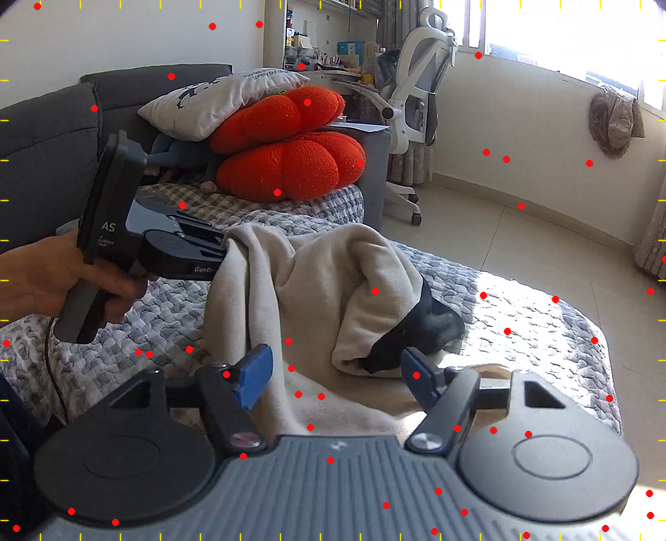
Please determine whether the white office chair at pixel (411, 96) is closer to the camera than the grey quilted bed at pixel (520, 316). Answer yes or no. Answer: no
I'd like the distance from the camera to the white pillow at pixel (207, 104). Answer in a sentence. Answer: The white pillow at pixel (207, 104) lies at roughly 24 inches from the camera.
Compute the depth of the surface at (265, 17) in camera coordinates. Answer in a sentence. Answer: The camera sees the surface at (265, 17) at a depth of 45 inches.
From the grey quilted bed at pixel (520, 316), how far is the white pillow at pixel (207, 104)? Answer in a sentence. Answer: A string stretched from the grey quilted bed at pixel (520, 316) to the white pillow at pixel (207, 104) would measure 30 inches.
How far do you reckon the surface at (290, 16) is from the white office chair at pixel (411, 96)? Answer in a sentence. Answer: From the surface at (290, 16) to the white office chair at pixel (411, 96) it is 30 inches.
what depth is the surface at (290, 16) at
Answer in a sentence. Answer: The depth of the surface at (290, 16) is 45 inches.
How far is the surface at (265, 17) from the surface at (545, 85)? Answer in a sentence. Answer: The surface at (265, 17) and the surface at (545, 85) are 71 inches apart.
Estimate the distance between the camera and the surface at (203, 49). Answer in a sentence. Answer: The z-distance from the camera to the surface at (203, 49) is 38 inches.
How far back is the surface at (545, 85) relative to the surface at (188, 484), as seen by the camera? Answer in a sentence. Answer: The surface at (545, 85) sits deeper in the scene than the surface at (188, 484), by 54 inches.
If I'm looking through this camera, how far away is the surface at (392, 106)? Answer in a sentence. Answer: The z-distance from the camera to the surface at (392, 106) is 46 inches.
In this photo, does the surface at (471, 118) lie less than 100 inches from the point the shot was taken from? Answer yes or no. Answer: yes
